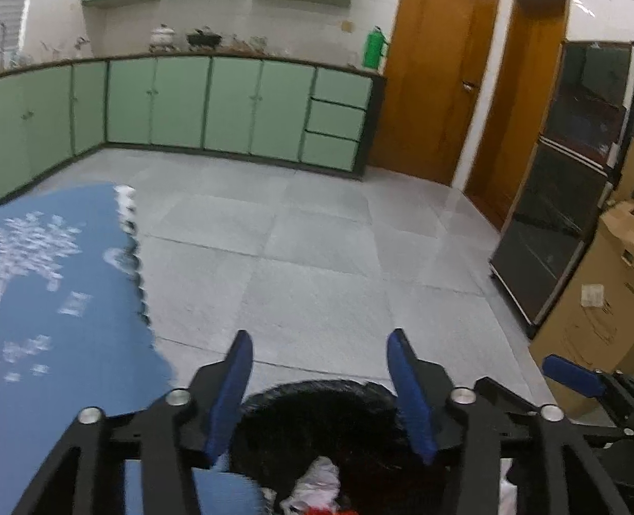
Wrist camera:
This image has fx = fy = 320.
The 3D distance between the spot at x=513, y=251 and the spot at x=242, y=247 comes to 1.17 m.
Comparing the spot at x=284, y=195 and the spot at x=439, y=299, the more distant object is the spot at x=284, y=195.
The camera sees the spot at x=227, y=66 at a depth of 1.77 m.
Going straight from the spot at x=284, y=195 to the spot at x=159, y=110 covers 1.25 m.
Weighing the spot at x=159, y=110 against the spot at x=513, y=251 for camera distance, the nearer is the spot at x=513, y=251.
The spot at x=153, y=391 appears at a camera distance of 0.17 m.
